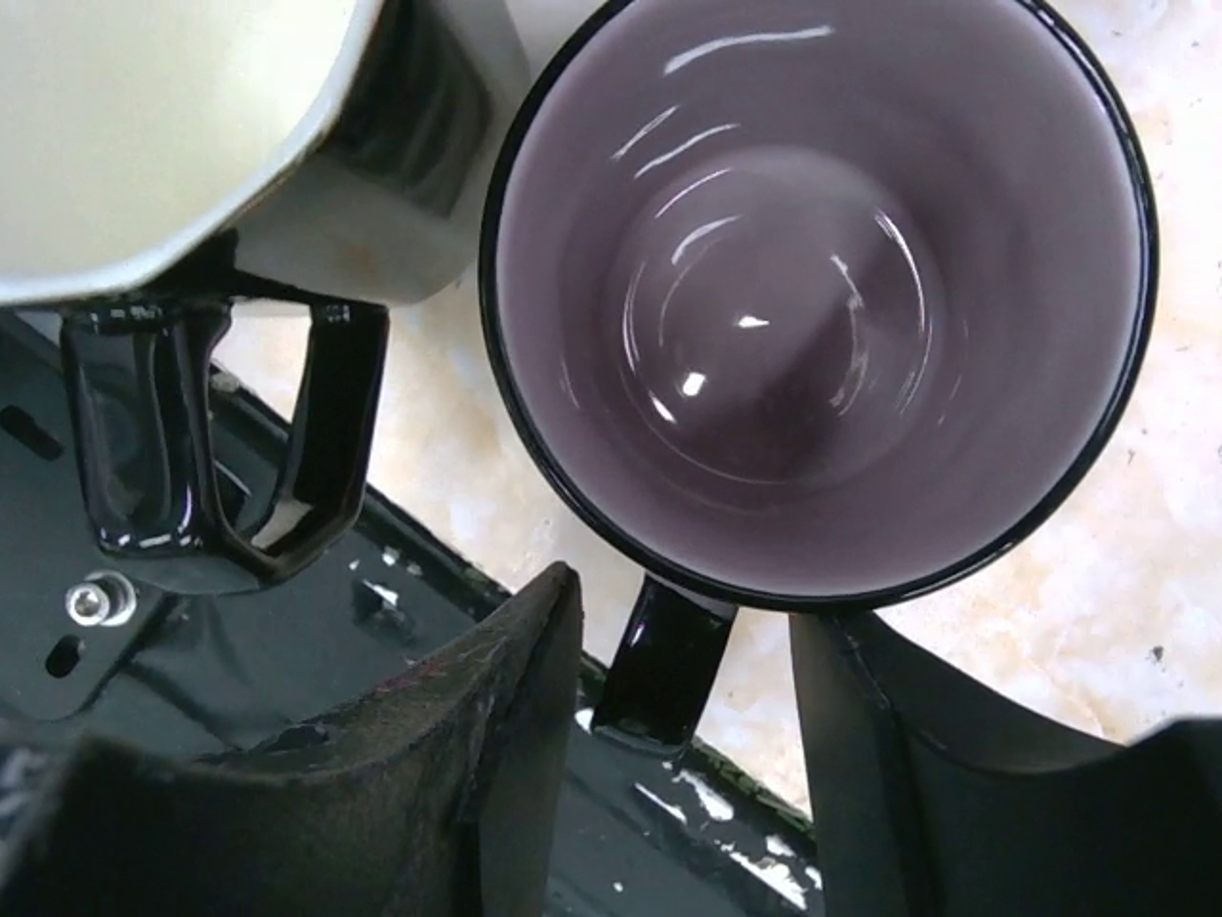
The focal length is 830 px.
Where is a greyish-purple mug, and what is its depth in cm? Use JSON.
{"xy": [820, 258], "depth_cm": 15.2}
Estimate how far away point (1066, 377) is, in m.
0.117
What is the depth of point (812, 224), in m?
0.150
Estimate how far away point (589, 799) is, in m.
0.202
